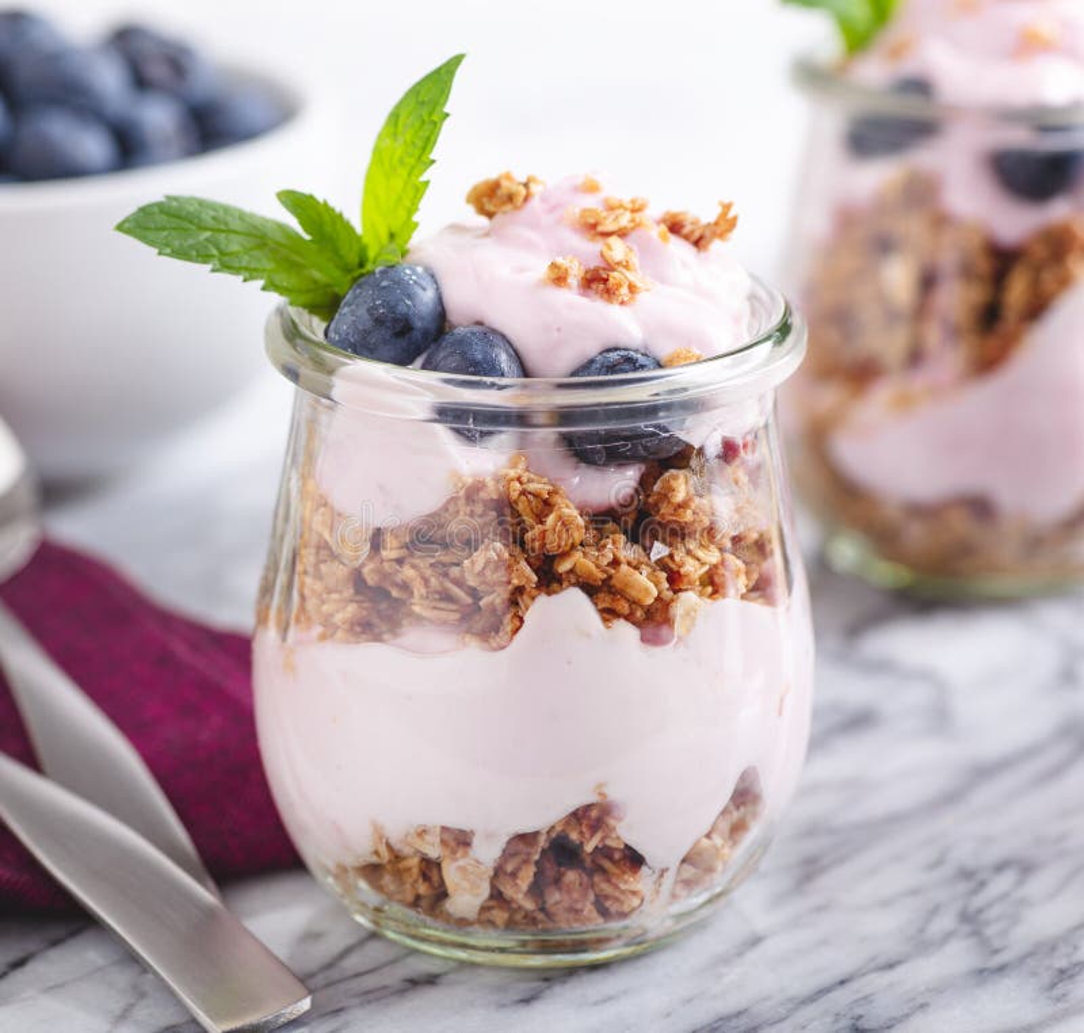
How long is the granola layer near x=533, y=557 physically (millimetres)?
Along its longest axis, the granola layer near x=533, y=557 measures 62 millimetres.
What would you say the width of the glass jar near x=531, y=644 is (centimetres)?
The breadth of the glass jar near x=531, y=644 is about 7.2 centimetres.
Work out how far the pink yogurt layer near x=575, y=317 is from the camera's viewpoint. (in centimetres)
The range from the camera to the pink yogurt layer near x=575, y=317 is 31.3 centimetres.
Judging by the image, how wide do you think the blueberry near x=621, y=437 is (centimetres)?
The span of the blueberry near x=621, y=437 from edge to edge is 1.5 centimetres.
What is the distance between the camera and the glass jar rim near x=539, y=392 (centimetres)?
The range from the camera to the glass jar rim near x=539, y=392 is 30.6 centimetres.
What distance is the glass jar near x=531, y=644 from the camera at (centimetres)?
In camera coordinates, the glass jar near x=531, y=644 has a depth of 31.0 centimetres.
